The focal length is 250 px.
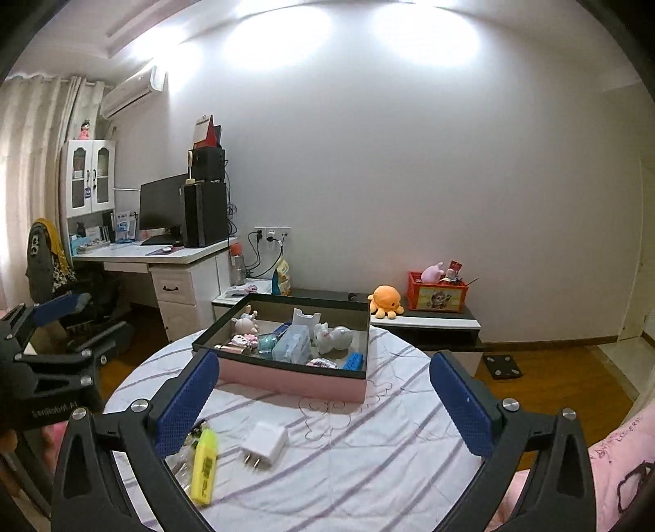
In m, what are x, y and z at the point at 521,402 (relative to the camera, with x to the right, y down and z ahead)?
(1.149, 0.697, 0.984)

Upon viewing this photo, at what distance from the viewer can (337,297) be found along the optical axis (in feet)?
4.769

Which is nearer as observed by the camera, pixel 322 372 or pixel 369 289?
pixel 322 372

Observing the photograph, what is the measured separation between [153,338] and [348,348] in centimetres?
184.8

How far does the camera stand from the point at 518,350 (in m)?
1.452

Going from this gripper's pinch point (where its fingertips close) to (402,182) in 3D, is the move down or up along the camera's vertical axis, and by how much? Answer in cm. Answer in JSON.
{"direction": "up", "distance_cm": 59.1}

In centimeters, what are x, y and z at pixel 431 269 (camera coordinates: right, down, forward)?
(59.5, -6.3, 128.5)

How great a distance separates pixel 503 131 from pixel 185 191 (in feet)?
6.333

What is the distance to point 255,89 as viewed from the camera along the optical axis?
1.243 metres

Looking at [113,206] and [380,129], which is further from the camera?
[113,206]

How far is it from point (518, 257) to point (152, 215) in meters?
2.543

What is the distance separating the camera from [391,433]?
0.268 m

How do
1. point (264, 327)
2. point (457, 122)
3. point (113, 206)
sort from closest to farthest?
point (264, 327)
point (457, 122)
point (113, 206)

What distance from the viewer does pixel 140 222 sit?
1.515 meters

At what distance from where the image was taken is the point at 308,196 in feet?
4.656

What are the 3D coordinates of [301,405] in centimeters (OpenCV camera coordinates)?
(-2.9, 17.4, 32.2)

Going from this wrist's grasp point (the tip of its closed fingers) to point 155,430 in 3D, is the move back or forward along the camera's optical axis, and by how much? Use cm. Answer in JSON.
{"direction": "back", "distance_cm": 7.4}

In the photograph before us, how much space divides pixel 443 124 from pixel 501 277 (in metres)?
1.024

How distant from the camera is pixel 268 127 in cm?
131.7

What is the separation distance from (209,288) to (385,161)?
3.967 ft

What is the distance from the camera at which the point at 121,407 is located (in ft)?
0.837

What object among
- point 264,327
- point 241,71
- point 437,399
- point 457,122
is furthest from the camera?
point 241,71

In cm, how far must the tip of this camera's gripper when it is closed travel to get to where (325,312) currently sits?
41.3

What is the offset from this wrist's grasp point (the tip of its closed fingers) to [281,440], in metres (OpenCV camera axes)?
(-0.049, 0.152, 0.122)

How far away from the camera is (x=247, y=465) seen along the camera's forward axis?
0.722ft

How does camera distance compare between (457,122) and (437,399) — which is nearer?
(437,399)

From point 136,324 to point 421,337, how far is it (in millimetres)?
2261
